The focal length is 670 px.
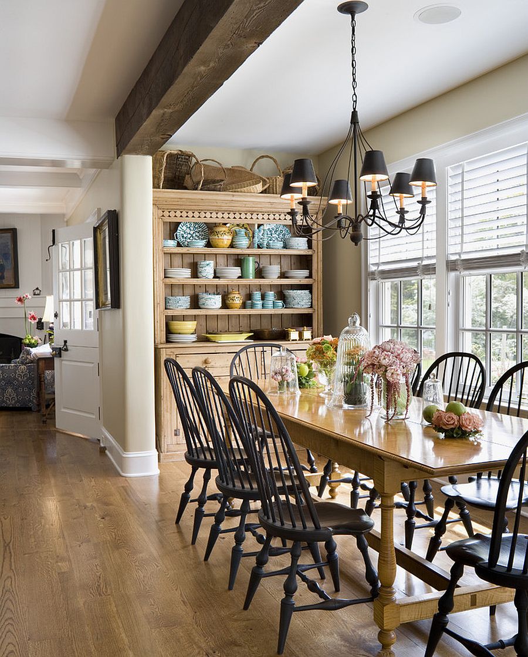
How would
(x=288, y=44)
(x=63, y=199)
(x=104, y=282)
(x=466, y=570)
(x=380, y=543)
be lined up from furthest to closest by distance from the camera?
1. (x=63, y=199)
2. (x=104, y=282)
3. (x=288, y=44)
4. (x=466, y=570)
5. (x=380, y=543)

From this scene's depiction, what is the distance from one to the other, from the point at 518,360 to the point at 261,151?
3.38 meters

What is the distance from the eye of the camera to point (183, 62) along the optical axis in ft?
10.2

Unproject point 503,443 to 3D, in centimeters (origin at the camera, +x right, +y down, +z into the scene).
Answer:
(92, 44, 257)

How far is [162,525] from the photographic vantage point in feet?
13.0

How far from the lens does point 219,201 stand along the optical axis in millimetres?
5914

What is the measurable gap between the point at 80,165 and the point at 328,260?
2.50 meters

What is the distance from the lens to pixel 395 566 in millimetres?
2492

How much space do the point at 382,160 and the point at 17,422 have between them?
5854mm

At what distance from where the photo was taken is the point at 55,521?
161 inches

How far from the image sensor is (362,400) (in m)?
3.30

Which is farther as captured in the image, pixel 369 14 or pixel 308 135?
pixel 308 135

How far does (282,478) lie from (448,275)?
2.88 m

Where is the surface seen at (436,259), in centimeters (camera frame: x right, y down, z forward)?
(128, -51, 495)

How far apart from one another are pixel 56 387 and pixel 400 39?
4.98 meters

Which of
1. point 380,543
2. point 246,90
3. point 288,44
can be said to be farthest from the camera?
point 246,90

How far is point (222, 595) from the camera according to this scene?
2.99m

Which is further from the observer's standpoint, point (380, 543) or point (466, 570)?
point (466, 570)

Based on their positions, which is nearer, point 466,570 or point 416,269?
point 466,570

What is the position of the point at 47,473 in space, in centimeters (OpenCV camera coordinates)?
(-171, 114, 527)

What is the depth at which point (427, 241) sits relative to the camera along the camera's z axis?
5.05m

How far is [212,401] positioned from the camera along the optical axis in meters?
6.08

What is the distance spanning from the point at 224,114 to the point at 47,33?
1.97 metres
